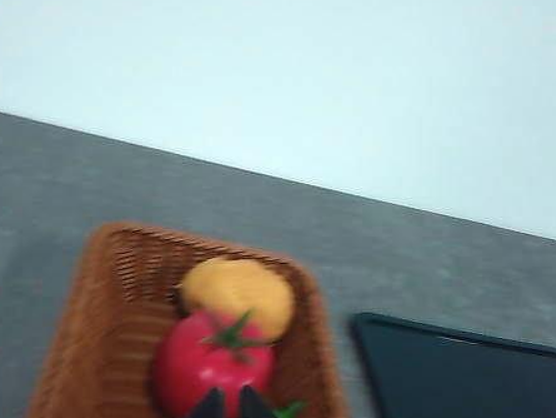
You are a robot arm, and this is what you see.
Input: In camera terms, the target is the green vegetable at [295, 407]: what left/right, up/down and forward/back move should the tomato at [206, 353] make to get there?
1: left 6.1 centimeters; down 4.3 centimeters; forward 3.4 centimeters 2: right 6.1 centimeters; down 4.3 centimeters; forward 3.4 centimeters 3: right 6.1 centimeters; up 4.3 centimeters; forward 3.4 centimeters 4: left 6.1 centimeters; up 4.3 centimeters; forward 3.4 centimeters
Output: 2
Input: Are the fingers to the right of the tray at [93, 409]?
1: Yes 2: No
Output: 1
